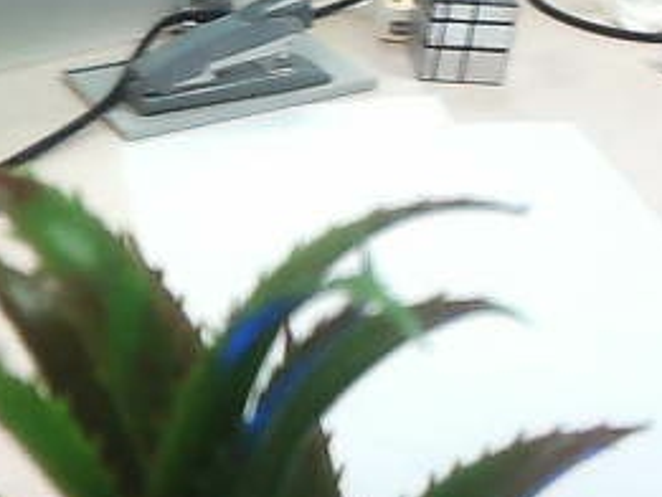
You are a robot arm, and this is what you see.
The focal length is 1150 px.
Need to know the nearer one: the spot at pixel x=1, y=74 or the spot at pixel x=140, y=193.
The spot at pixel x=140, y=193.

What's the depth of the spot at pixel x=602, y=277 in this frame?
58.5cm.

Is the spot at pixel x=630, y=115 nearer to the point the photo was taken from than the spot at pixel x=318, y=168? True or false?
False.

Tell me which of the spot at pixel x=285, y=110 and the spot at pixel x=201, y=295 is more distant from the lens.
The spot at pixel x=285, y=110.

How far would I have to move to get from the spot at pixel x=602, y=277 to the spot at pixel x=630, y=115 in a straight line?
20.1cm.

